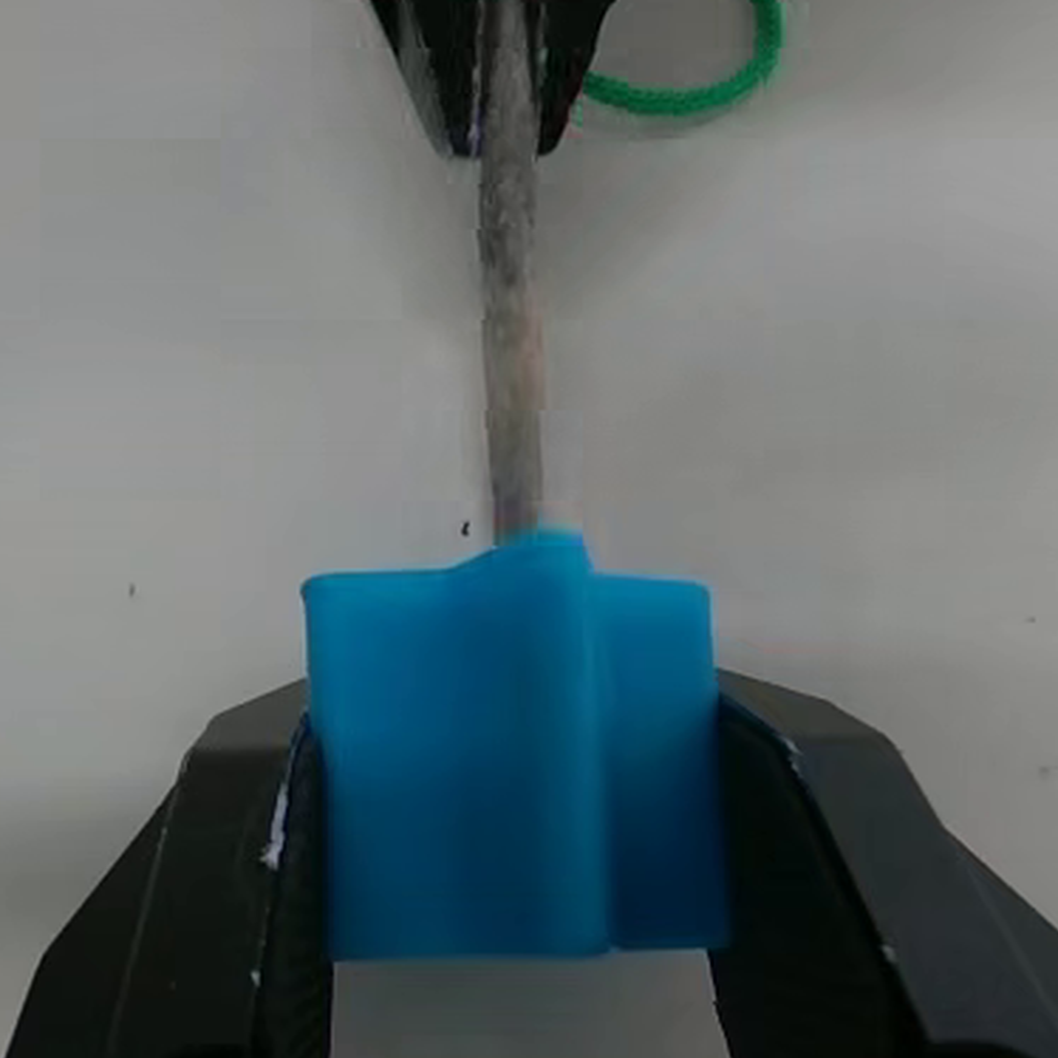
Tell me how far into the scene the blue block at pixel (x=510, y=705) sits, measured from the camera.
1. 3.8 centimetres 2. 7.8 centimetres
2.
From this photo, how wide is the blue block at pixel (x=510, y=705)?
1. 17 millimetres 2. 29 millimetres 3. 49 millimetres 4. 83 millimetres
2.
